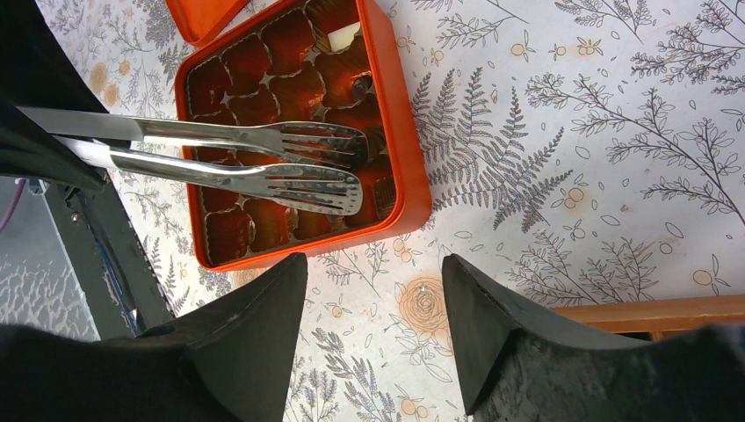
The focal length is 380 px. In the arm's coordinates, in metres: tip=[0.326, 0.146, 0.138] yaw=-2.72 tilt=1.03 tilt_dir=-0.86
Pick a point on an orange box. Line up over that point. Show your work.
Orange box: pixel (407, 217)
Where the gripper would land: (458, 255)
Offset right in the image: about -0.022 m
Offset up in the image: about 0.025 m
Image right, in the arm's axes = (cos(yaw), sin(yaw)) = (cos(-2.72), sin(-2.72)) = (-0.912, -0.409)
Image up, in the arm's axes = (-sin(yaw), cos(yaw)) = (0.409, -0.912)
Move = offset right * image right + offset up * image up = -0.022 * (-0.912, -0.409) + 0.025 * (0.409, -0.912) = (0.030, -0.014) m
Target = tip + move = (0.326, 0.146) + (0.030, -0.014) = (0.356, 0.132) m
Distance to move = sqrt(0.030^2 + (-0.014)^2) = 0.033 m
Already lined up (within 0.02 m)? 0.033 >= 0.02, so no
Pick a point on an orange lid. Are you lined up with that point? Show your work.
Orange lid: pixel (203, 25)
Where the gripper would land: (458, 255)
Offset right in the image: about -0.262 m
Offset up in the image: about 0.239 m
Image right, in the arm's axes = (cos(yaw), sin(yaw)) = (cos(-2.72), sin(-2.72)) = (-0.912, -0.409)
Image up, in the arm's axes = (-sin(yaw), cos(yaw)) = (0.409, -0.912)
Move = offset right * image right + offset up * image up = -0.262 * (-0.912, -0.409) + 0.239 * (0.409, -0.912) = (0.337, -0.111) m
Target = tip + move = (0.326, 0.146) + (0.337, -0.111) = (0.663, 0.035) m
Distance to move = sqrt(0.337^2 + (-0.111)^2) = 0.355 m
Lined up (within 0.02 m)? 0.355 >= 0.02, so no
